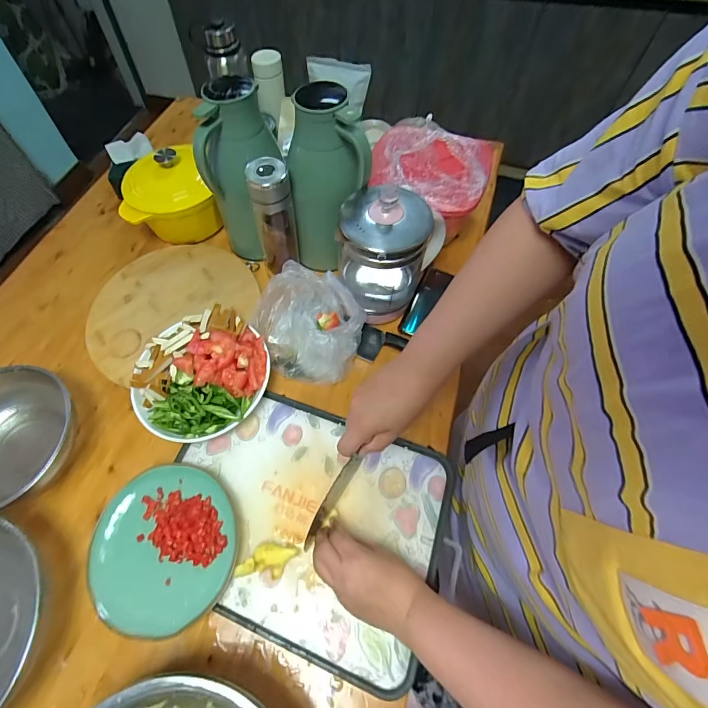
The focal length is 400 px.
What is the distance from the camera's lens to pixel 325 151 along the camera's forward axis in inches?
22.54

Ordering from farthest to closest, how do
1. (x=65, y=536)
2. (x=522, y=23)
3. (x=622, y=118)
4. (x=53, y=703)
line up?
(x=522, y=23) → (x=65, y=536) → (x=53, y=703) → (x=622, y=118)

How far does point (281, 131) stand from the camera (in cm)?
78.3

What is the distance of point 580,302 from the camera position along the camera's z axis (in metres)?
0.29

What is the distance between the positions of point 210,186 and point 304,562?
0.59 metres

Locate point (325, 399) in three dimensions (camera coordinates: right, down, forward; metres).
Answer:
(-0.055, 0.074, 0.691)

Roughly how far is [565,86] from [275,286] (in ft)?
5.25

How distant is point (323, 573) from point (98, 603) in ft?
0.90

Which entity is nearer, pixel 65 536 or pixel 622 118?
pixel 622 118

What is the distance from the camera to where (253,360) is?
23.93 inches

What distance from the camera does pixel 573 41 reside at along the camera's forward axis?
141.7 cm

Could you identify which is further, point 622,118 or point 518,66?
point 518,66

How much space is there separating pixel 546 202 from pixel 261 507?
50.2 centimetres

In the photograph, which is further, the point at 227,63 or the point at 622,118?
the point at 227,63

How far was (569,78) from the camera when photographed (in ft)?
5.07

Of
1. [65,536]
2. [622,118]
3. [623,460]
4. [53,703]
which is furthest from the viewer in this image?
[65,536]

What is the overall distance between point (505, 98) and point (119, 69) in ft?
6.99

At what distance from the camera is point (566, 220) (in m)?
0.36

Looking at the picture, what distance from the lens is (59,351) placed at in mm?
657

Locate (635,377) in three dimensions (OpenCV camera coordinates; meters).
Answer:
(0.151, 0.011, 0.241)

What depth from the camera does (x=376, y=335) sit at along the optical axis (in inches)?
28.04

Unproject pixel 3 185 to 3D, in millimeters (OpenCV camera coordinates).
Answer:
(-1498, -717, 1472)

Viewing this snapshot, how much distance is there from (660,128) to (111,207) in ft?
3.14
